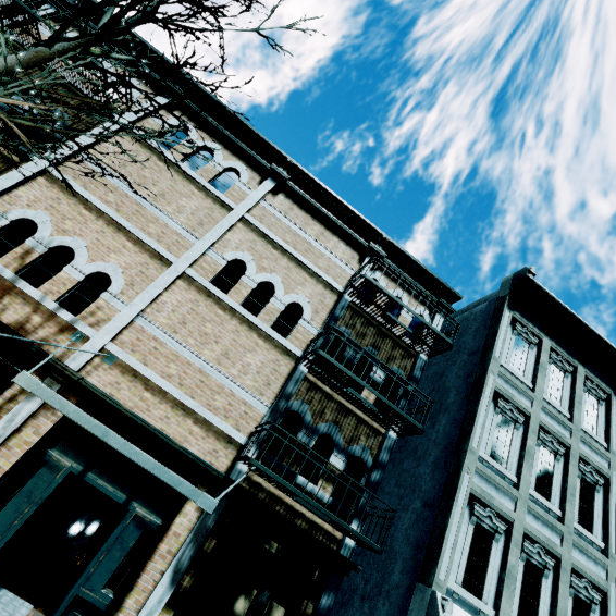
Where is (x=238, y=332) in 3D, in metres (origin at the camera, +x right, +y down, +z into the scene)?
(-1.73, 0.61, 8.86)

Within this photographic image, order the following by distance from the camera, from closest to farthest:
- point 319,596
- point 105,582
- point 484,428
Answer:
point 105,582
point 319,596
point 484,428

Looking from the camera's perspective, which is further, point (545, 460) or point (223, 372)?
point (545, 460)

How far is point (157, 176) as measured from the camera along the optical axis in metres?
9.72

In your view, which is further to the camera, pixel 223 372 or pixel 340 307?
pixel 340 307

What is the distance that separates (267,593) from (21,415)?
5.85 m

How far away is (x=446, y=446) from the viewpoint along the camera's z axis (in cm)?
961

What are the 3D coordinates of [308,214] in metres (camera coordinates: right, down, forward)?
(0.03, -3.01, 11.22)

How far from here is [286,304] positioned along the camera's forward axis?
9623 mm

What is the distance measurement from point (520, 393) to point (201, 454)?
29.7 feet

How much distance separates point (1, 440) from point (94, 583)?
118 inches

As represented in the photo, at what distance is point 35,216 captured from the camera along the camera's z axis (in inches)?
320

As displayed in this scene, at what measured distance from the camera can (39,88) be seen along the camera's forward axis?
198 inches

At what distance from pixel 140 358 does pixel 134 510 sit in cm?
296

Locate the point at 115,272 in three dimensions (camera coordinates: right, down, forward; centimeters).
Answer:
(-447, -83, 830)

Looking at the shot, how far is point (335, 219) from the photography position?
11.3m

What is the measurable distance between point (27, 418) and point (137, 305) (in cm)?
285

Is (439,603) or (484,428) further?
(484,428)

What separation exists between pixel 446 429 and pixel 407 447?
170 centimetres

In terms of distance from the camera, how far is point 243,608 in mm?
7031

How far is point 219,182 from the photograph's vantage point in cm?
1063

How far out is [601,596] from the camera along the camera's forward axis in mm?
8694

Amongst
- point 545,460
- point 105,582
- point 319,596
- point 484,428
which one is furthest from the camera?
point 545,460
